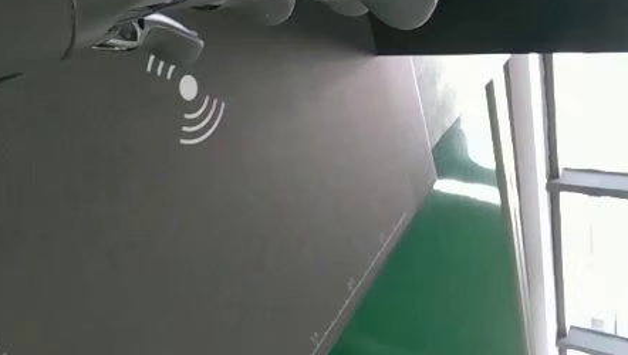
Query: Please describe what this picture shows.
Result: The picture shows a grey surface with a white dot-and-arc symbol and scale markings along its edge, beside a green floor and bright windows, with parts of the robot or gripper at the top.
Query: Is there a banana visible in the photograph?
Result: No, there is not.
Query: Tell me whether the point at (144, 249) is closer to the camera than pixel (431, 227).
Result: yes
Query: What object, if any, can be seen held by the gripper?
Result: No held object is visible.
